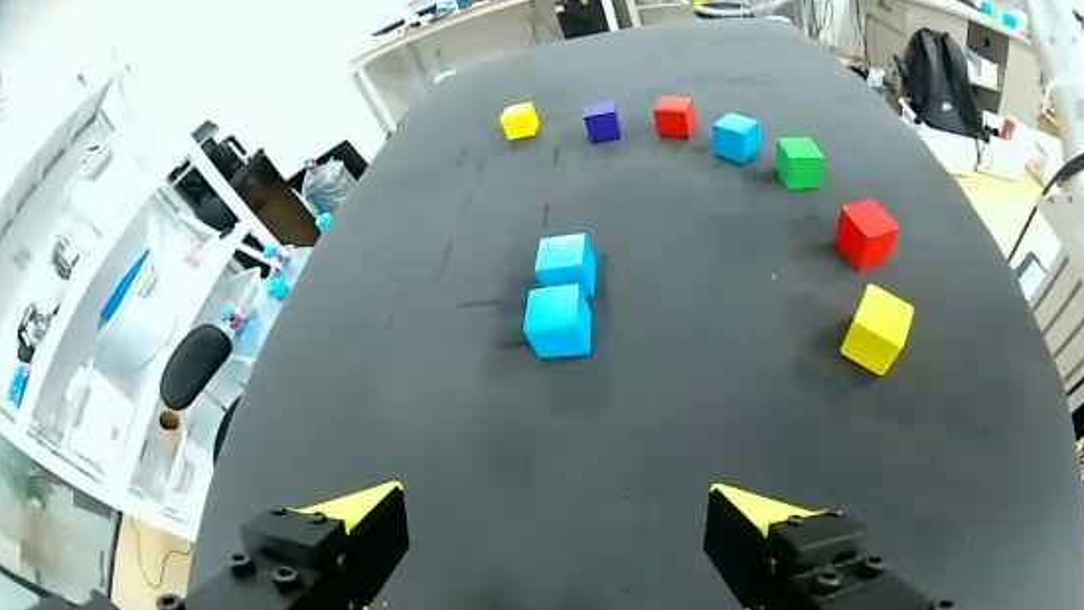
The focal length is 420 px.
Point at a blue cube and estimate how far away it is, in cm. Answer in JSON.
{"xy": [559, 314], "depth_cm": 22.2}
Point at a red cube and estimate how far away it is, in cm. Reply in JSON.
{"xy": [865, 229], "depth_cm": 19.0}
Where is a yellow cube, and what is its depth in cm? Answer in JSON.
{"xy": [875, 340], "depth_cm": 16.1}
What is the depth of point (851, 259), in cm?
21.3
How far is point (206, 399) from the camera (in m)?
1.037
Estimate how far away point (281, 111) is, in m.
1.771
